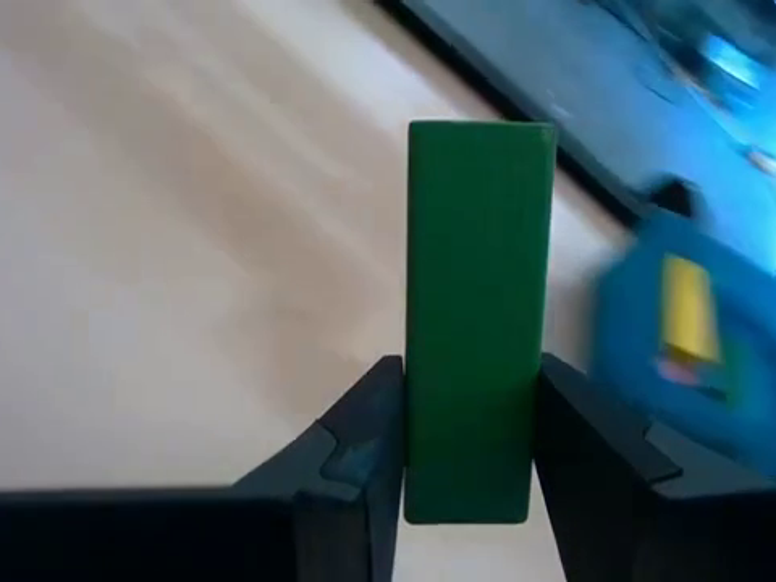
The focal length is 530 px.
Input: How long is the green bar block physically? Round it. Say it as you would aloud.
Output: seven centimetres
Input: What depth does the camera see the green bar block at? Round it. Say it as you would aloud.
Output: nine centimetres
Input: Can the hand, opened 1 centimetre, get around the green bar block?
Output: no
